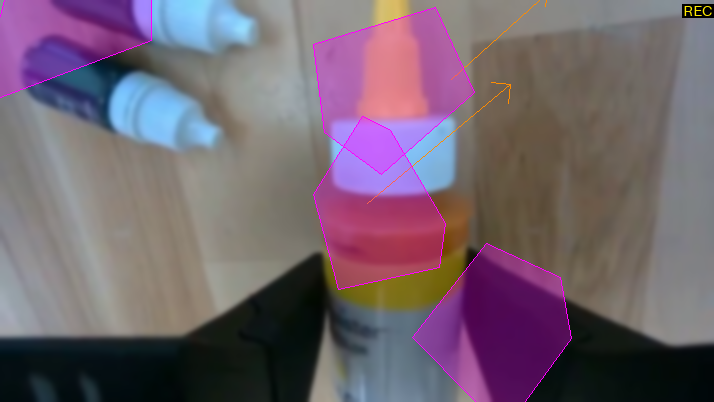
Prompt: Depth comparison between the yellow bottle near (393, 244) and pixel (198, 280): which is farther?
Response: Pixel (198, 280)

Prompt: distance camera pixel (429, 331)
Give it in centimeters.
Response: Approx. 8.1 centimeters

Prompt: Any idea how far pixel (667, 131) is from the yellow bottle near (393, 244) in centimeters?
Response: Approx. 6.9 centimeters

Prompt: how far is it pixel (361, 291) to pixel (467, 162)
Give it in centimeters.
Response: Approx. 4.2 centimeters

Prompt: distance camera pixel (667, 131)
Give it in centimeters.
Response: Approx. 8.3 centimeters

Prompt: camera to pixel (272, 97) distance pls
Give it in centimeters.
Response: Approx. 9.4 centimeters

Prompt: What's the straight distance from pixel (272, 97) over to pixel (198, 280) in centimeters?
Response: Approx. 6.5 centimeters

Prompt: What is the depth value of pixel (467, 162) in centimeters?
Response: Approx. 9.3 centimeters

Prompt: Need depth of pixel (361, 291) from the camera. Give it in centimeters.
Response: Approx. 7.9 centimeters

